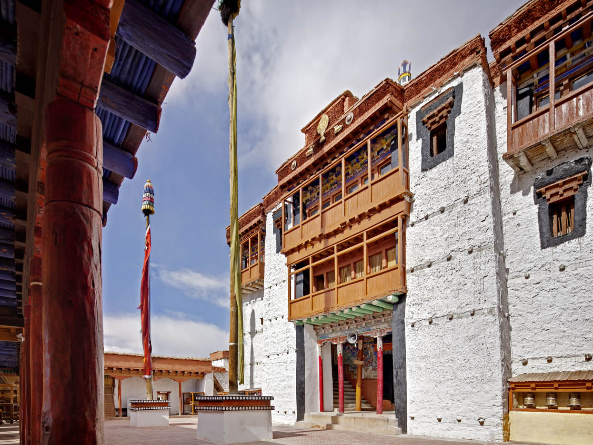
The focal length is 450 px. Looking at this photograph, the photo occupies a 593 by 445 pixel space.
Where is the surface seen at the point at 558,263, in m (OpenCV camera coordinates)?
(5.57, 0.87, 9.84)

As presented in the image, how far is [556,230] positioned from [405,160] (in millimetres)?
4637

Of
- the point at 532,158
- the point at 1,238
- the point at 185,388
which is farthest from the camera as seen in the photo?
the point at 185,388

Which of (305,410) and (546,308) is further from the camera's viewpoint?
(305,410)

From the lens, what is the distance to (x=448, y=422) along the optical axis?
35.5ft

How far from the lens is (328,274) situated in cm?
1675

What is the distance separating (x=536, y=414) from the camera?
30.5 feet

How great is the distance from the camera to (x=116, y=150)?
15.4 feet

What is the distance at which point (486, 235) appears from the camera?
10883 millimetres

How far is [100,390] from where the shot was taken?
210 centimetres

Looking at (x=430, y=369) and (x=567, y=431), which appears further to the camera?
(x=430, y=369)

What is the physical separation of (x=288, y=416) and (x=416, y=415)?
6470mm

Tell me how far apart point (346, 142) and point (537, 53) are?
6.32m

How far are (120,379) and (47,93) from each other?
78.4 feet

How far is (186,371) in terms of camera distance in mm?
25909

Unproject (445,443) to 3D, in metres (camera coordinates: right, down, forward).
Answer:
(3.14, 4.67, 9.71)

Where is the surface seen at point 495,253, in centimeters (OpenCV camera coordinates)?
(459, 71, 1064)

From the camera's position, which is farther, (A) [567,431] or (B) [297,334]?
(B) [297,334]

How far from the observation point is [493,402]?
9983 mm

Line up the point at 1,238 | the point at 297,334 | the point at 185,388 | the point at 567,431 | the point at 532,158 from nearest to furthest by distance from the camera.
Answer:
1. the point at 1,238
2. the point at 567,431
3. the point at 532,158
4. the point at 297,334
5. the point at 185,388

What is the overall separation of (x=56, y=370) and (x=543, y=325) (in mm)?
10273

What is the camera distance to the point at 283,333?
1816cm

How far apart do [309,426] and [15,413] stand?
19.0 meters
